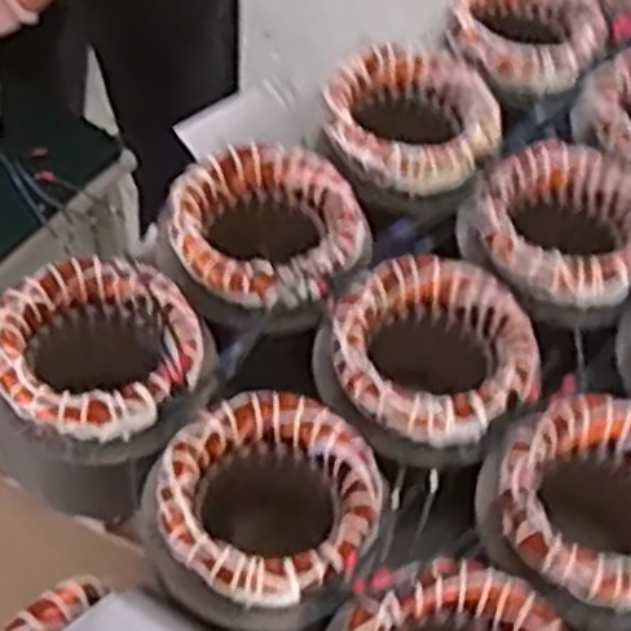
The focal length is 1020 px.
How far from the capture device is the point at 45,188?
1.047 metres

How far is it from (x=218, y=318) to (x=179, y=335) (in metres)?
0.056

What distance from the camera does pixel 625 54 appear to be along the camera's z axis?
86.3 cm

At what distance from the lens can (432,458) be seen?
661 mm

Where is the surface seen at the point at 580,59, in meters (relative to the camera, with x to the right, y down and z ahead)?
(0.222, -0.210, 0.880)

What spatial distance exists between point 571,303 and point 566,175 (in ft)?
0.403

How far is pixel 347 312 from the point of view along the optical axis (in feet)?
2.222

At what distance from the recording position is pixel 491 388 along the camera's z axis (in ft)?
2.136

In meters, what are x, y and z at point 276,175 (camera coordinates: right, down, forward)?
(-0.028, -0.100, 0.769)

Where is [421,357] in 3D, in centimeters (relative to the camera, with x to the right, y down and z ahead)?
(8.4, 3.4, 80.3)

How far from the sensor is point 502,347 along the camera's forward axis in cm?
68.2

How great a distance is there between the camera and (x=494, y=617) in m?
0.568

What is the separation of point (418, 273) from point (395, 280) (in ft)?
0.057

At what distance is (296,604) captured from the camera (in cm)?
58.5

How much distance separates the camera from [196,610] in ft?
1.949

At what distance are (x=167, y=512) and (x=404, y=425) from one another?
0.161m

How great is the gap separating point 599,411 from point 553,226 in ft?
0.658

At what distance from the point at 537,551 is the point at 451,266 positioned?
0.211m
